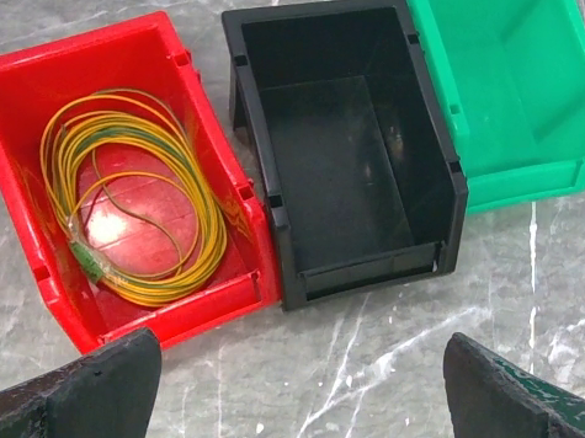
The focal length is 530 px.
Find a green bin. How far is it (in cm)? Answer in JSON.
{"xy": [527, 183], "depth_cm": 37.5}
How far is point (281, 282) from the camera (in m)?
0.320
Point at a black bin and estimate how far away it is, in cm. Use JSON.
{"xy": [318, 11], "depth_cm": 32.8}
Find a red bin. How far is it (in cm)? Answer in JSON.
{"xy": [65, 48], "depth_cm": 29.4}
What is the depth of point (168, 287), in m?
0.337
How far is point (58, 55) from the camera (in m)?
0.294
